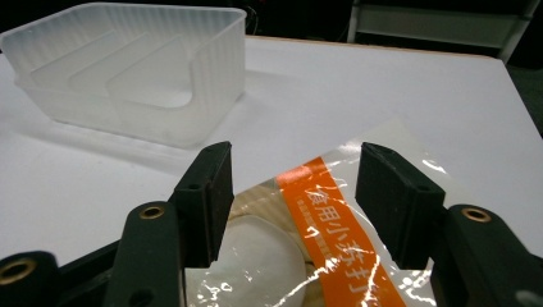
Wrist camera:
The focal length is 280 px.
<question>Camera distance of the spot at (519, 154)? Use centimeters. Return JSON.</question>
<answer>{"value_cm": 25.0}</answer>
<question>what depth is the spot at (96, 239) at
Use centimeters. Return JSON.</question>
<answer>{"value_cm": 20.7}</answer>
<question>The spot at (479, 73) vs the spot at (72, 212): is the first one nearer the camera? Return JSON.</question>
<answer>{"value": false}</answer>
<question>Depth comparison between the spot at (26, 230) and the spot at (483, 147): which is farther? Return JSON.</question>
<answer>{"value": "spot at (483, 147)"}</answer>
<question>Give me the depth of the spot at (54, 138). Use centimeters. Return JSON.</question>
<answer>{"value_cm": 29.9}</answer>
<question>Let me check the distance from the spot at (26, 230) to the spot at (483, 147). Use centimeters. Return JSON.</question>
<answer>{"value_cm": 39.7}</answer>
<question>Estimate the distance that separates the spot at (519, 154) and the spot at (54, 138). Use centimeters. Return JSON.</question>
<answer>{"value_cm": 46.2}</answer>
